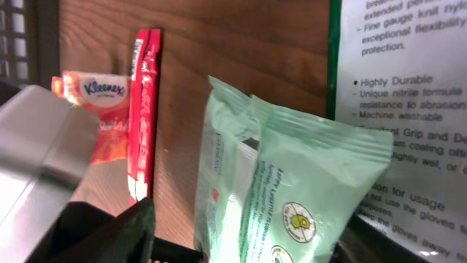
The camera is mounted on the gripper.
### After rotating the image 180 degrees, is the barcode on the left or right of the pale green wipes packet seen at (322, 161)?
right

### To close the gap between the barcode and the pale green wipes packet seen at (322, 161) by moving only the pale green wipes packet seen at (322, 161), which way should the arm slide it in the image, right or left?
left

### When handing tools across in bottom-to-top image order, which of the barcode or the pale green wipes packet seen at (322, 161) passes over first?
the pale green wipes packet

